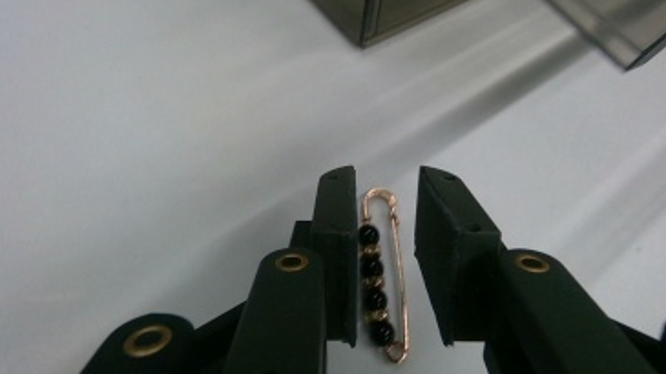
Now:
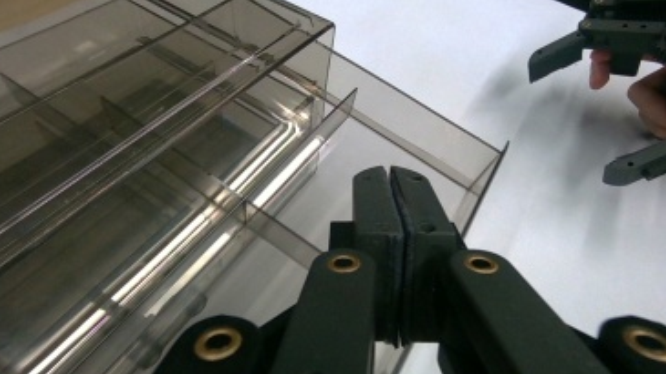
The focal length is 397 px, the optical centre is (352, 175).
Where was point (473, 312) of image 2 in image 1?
on the gripper
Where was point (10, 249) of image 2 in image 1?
out of view
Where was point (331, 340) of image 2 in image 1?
on the gripper
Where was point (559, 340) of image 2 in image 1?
on the gripper
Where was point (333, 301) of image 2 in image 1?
on the gripper
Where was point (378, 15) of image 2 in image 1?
out of view
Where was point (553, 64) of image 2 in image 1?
out of view
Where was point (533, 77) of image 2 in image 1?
out of view
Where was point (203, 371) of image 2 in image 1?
on the gripper
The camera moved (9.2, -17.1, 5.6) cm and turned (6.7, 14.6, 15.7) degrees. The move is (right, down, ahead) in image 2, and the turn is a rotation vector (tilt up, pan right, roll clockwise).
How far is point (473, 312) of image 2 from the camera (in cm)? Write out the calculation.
In image 1: it moves with the camera, so can't triangulate
Estimated depth ≈ 6.2 cm
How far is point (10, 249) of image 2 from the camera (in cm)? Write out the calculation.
In image 1: out of view, so can't triangulate
Estimated depth ≈ 9.1 cm
